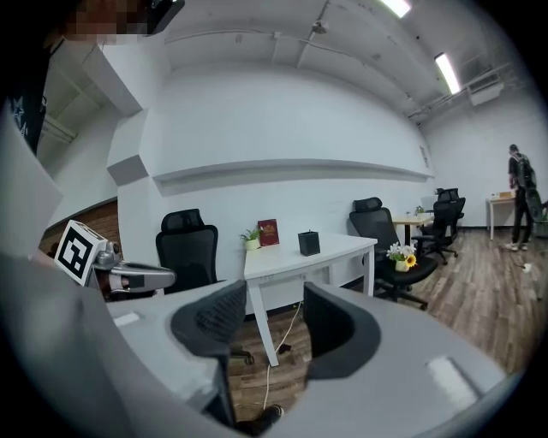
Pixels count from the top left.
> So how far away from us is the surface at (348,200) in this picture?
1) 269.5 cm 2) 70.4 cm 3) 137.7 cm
3
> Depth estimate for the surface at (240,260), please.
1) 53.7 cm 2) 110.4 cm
2
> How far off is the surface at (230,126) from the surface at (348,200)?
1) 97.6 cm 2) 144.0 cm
2
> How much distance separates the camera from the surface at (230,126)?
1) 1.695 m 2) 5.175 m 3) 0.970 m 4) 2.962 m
3
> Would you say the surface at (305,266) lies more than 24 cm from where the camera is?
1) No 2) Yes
2
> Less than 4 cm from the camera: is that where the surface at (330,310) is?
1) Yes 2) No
2
